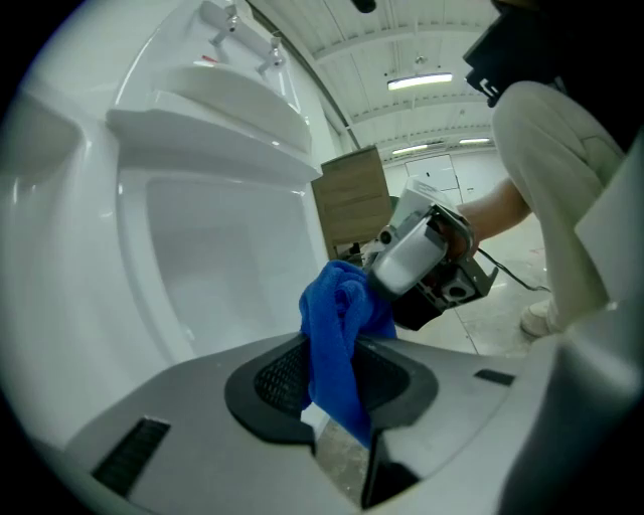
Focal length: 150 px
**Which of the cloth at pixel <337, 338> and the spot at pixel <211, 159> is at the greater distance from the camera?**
The spot at pixel <211, 159> is further.

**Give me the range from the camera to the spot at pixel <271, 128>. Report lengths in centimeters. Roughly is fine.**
Roughly 14 cm.

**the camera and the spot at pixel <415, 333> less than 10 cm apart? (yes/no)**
no

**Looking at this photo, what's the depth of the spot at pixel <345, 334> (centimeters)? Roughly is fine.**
That's 9 cm.

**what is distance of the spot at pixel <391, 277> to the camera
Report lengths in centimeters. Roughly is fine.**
Depth: 9 cm.

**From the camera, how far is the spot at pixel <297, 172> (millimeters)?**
Maybe 225 mm.

